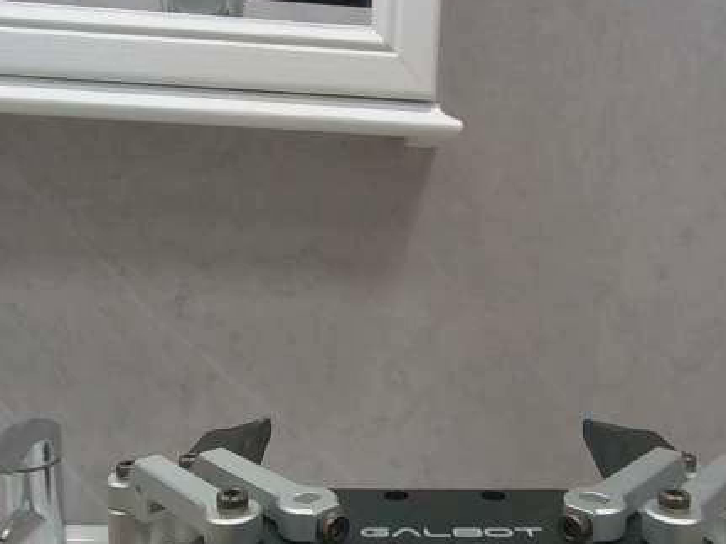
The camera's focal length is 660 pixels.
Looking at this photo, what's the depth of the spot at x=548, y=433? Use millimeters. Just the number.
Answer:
581
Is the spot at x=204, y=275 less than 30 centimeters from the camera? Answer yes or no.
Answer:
no
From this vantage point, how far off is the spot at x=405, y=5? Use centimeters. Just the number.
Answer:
43.4
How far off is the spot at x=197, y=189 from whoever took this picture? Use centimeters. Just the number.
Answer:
55.6
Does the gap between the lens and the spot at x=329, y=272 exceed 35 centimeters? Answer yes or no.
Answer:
yes
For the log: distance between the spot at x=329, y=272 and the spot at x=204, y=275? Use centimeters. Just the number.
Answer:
10.6
